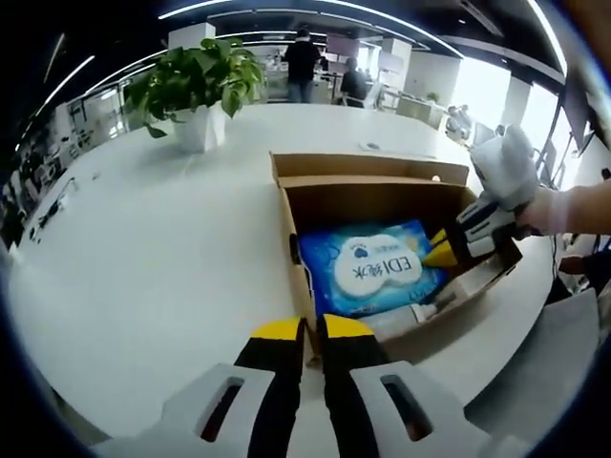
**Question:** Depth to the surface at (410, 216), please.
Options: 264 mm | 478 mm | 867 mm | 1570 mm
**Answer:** 264 mm

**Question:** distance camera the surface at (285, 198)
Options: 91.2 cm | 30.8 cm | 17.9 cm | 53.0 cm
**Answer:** 17.9 cm

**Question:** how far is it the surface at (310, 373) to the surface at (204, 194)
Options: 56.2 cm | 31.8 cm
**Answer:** 31.8 cm

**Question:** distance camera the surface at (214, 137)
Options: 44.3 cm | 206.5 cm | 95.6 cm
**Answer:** 44.3 cm

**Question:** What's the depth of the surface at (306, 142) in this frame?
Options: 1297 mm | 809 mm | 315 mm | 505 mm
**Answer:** 505 mm

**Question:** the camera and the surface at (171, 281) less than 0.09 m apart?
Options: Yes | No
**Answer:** No

